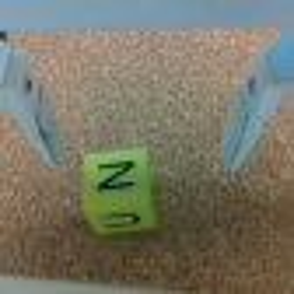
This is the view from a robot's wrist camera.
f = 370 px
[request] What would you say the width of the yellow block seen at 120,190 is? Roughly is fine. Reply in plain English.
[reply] Just about 3 cm.
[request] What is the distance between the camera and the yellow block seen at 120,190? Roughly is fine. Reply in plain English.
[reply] Approximately 19 cm.
